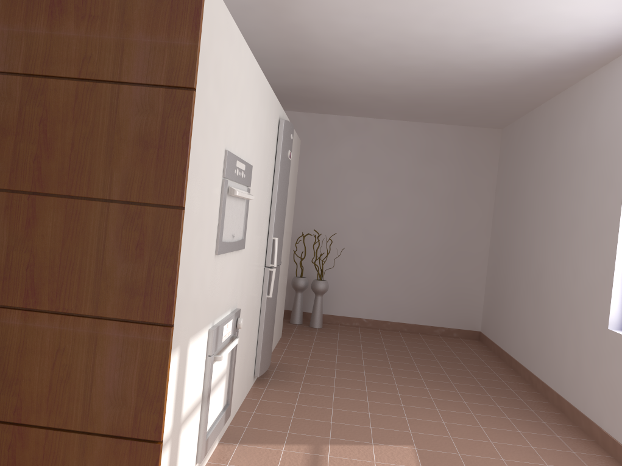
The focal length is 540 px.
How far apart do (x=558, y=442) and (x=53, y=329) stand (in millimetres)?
2961

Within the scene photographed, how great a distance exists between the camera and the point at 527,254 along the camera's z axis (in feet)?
16.5

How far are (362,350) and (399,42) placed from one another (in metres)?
2.89

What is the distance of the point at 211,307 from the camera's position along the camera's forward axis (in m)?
2.35

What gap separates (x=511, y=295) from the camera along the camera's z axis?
5.38 meters

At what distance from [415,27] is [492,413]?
2641 millimetres

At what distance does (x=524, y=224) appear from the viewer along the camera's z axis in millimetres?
5207

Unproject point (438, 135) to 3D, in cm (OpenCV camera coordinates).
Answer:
(151, -116, 640)

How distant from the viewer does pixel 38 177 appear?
1844mm

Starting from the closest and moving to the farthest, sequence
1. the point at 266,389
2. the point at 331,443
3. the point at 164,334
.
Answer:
1. the point at 164,334
2. the point at 331,443
3. the point at 266,389

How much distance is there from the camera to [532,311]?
187 inches

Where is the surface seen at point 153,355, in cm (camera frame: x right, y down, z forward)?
(-53, 42, 183)

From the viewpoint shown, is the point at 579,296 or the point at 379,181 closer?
the point at 579,296

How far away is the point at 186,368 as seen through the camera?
2048mm

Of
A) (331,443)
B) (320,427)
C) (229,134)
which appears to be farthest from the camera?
(320,427)

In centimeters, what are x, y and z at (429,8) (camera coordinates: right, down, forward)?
(69, -131, 313)

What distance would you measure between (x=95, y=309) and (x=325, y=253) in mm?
4757

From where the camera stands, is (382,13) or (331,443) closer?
(331,443)

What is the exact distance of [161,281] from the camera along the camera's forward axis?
1.82m

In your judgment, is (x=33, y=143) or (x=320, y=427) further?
(x=320, y=427)

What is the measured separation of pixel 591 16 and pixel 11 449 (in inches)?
136

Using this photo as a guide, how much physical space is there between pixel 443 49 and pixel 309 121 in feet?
9.35

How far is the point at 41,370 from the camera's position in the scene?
1.86 m
